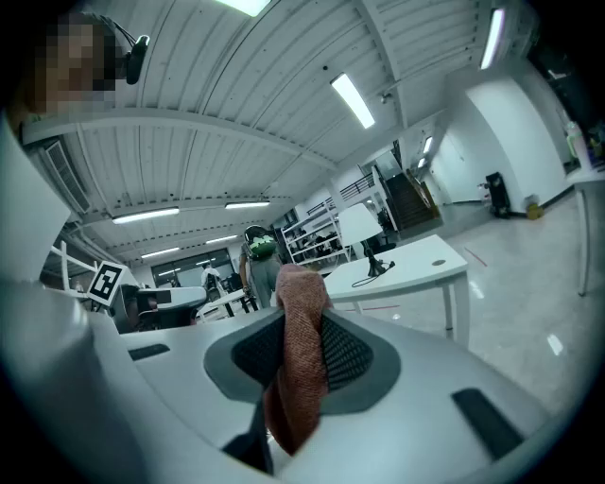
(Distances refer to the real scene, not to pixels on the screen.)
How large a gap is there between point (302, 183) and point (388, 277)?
161.14 inches

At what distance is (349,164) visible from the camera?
11.411 feet

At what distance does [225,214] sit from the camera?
13.063ft

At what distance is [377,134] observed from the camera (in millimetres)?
2752

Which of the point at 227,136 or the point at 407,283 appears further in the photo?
the point at 227,136

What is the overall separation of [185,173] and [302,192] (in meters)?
3.336

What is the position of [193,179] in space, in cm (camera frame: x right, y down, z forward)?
(-198.8, -106.3, 208.8)

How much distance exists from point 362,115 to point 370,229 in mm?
2046

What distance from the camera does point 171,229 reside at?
124.17 inches

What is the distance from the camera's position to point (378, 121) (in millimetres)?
2287

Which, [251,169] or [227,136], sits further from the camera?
[251,169]

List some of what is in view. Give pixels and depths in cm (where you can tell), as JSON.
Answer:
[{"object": "cloth", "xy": [300, 352]}, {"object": "lamp", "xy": [358, 226], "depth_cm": 64.0}]

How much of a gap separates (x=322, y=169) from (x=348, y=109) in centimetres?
193.4

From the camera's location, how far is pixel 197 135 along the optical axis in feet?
4.551

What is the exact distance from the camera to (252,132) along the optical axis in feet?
5.445

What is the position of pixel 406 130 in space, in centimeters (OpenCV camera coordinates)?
(240.9, -250.8, 243.0)

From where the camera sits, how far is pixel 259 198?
387.2cm

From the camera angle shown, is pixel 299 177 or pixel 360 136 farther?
pixel 299 177
